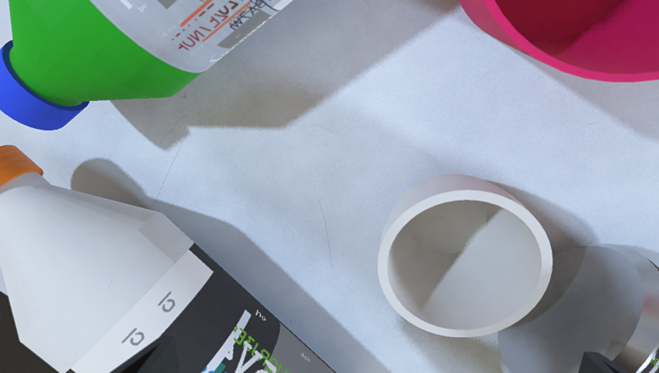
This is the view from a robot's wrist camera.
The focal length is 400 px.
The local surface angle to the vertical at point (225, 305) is 5°.
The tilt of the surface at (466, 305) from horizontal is 83°.
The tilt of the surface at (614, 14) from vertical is 6°.
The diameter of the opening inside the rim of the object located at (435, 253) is 5.0 cm.
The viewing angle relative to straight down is 21°.
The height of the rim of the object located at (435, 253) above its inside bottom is 4.0 cm.
